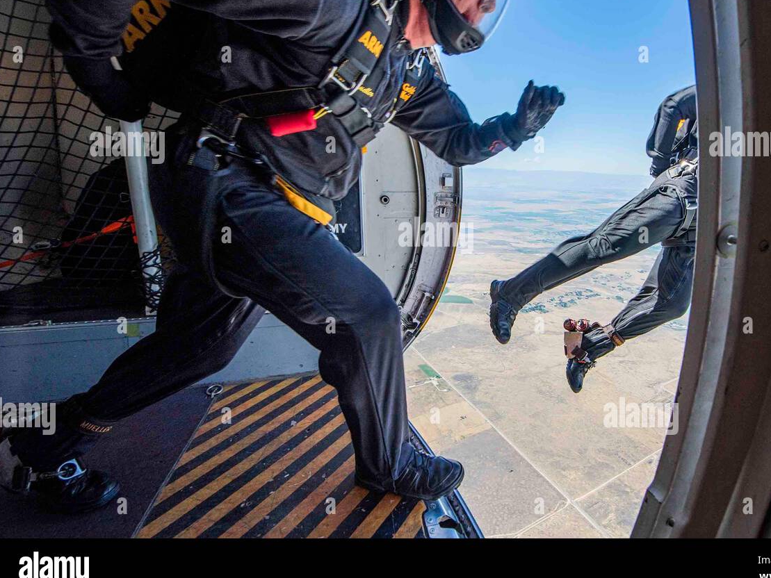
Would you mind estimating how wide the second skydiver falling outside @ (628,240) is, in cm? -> Probably around 44.2 centimeters.
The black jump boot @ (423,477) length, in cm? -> I'd guess 28.1 centimeters.
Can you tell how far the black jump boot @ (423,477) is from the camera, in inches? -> I'd estimate 50.8 inches.
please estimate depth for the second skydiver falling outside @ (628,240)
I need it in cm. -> Roughly 185.2 centimeters.
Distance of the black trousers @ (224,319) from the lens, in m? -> It's roughly 1.200 meters from the lens.
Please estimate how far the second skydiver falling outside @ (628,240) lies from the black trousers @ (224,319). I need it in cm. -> 141.5 centimeters or so.
